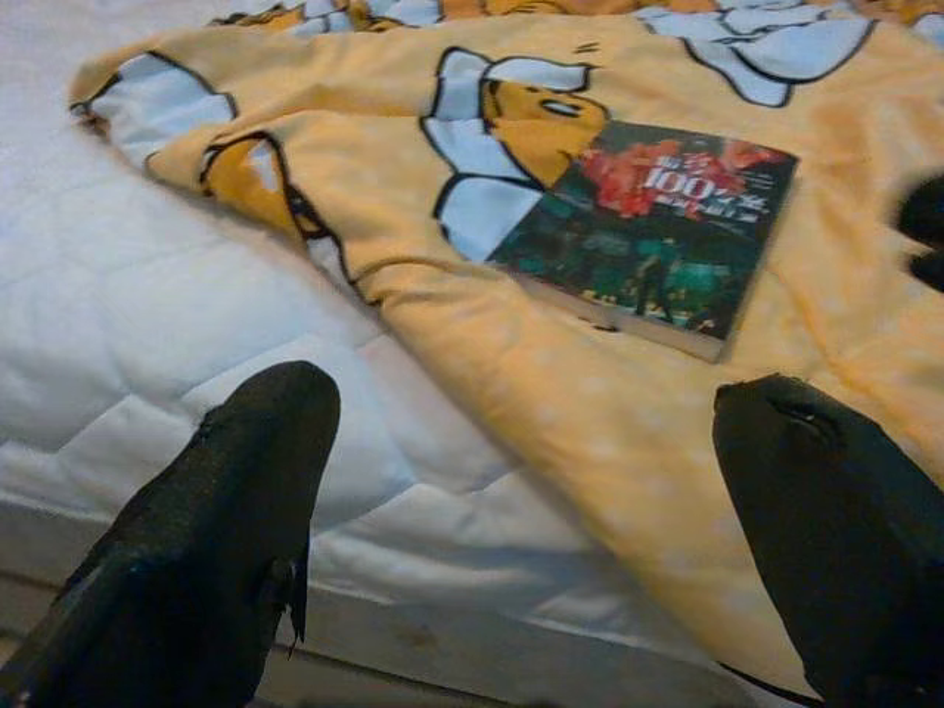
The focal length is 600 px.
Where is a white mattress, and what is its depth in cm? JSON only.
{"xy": [145, 298], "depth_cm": 37.1}
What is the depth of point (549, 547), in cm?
29.8
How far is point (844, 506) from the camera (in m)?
0.068
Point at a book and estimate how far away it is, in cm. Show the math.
Position in the image: (646, 239)
Endpoints: (553, 187), (759, 264)
Apparent size = √((759 - 553)² + (264 - 187)²) = 220 px
Actual size ≈ 13.6 cm
Depth = focal length × actual size / apparent size = 600 × 13.6 / 220 = 37.1 cm
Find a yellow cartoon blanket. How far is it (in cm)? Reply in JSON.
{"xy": [378, 133], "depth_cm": 38.5}
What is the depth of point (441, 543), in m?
0.319
